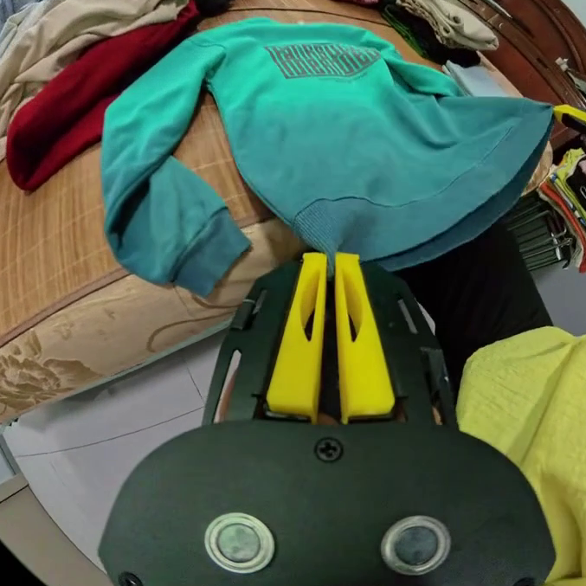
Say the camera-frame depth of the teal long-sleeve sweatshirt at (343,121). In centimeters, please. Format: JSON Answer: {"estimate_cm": 35.5}
